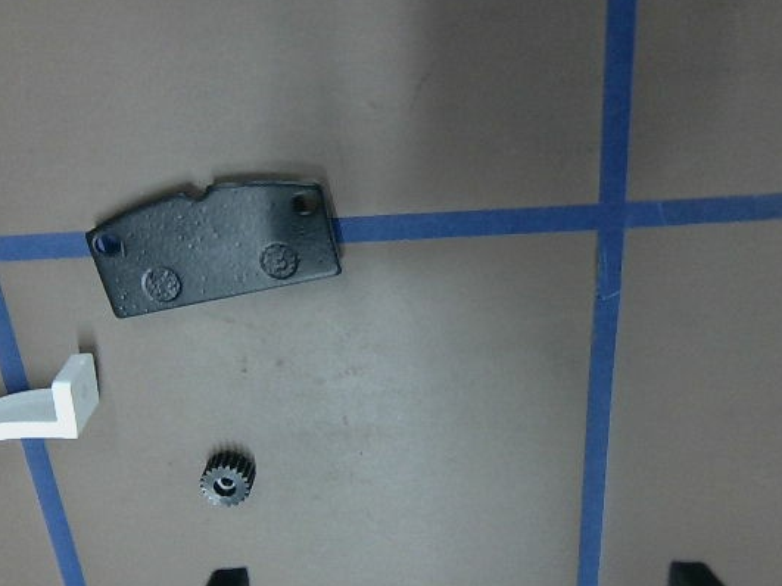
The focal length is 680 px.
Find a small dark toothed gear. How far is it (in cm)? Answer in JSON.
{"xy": [229, 473], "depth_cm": 28.8}
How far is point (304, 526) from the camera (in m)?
0.311
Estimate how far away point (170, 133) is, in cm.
24.5
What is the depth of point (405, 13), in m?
0.231
